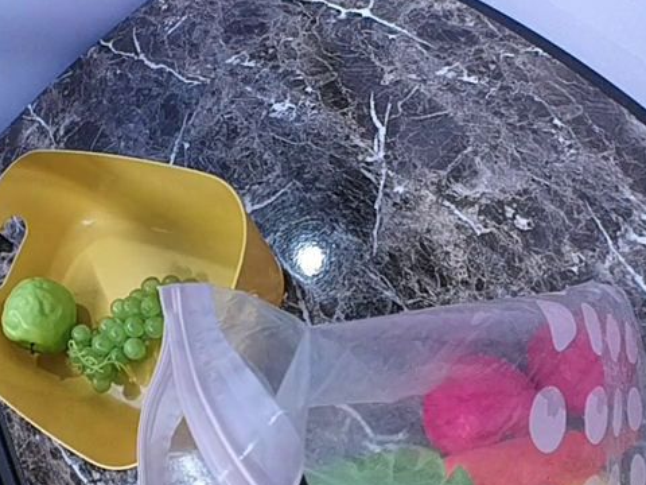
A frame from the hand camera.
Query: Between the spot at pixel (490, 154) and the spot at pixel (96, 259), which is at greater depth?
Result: the spot at pixel (96, 259)
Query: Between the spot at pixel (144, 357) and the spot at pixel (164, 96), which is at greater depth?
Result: the spot at pixel (164, 96)
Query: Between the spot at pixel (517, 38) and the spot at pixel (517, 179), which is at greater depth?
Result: the spot at pixel (517, 38)
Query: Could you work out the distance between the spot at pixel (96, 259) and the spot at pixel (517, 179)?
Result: 0.418 meters
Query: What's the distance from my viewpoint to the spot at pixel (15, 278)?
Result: 0.407 meters
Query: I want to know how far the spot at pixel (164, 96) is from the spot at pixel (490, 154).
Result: 0.383 meters
